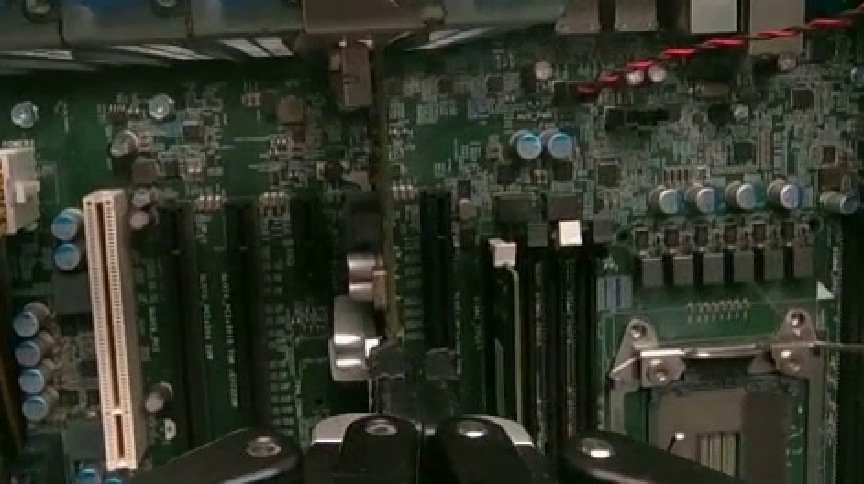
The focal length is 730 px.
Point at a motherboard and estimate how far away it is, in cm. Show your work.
Location: (426, 230)
Edge pixels: (11, 274), (847, 235)
Span in the image = √((847 − 11)² + (274 − 235)²) = 837 px
Real span ≈ 27.7 cm
Distance from the camera = focal length × real span / span in the image = 730 × 27.7 / 837 = 24.2 cm
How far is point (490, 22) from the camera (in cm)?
12.3
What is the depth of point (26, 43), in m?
0.117
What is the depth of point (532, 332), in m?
0.235
